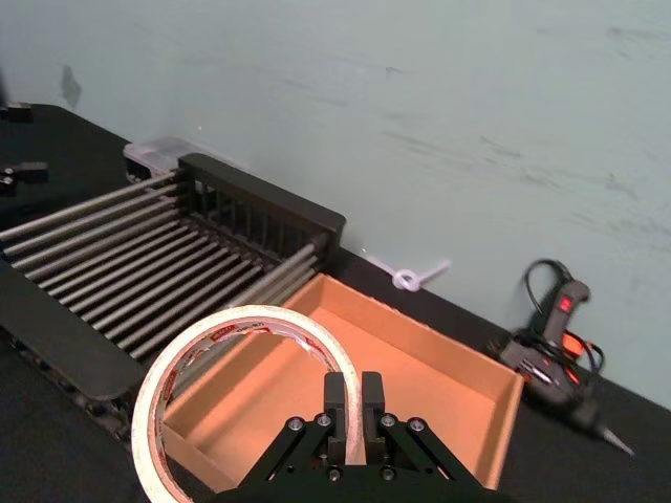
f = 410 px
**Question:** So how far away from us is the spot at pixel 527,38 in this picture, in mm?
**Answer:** roughly 322 mm

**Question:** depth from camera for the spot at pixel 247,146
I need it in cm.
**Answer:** roughly 54.9 cm

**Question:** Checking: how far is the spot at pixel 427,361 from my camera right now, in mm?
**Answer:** roughly 382 mm

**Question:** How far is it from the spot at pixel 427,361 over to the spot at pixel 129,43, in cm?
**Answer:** roughly 60.7 cm

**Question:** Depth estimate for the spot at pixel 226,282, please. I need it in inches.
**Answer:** roughly 16.8 in

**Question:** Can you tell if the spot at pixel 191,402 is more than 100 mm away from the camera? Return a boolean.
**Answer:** true

